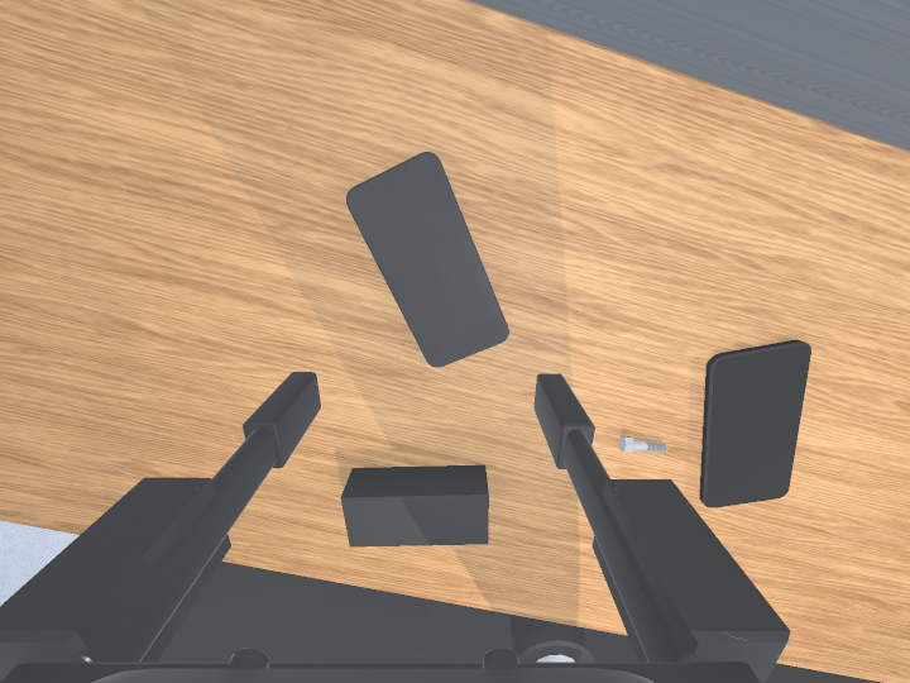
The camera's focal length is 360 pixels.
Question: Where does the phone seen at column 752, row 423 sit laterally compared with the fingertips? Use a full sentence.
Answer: I need to move sideways to line up with the phone seen at column 752, row 423, and the move is 10.3 inches right.

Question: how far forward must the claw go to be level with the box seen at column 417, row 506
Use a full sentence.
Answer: The along-axis distance from the fingertips to the box seen at column 417, row 506 works out to 3.7 inches.

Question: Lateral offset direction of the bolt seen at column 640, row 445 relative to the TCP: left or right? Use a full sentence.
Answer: Relative to my fingers, the bolt seen at column 640, row 445 is on my right.

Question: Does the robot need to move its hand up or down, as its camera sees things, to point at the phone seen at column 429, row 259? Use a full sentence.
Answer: Seen from the hand camera, aiming at the phone seen at column 429, row 259 calls for a shift up.

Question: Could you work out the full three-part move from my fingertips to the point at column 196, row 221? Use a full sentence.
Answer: To land the fingertips on the point at column 196, row 221, translate the gripper 6.7 inches left, 2.4 inches up and 5.3 inches forward.

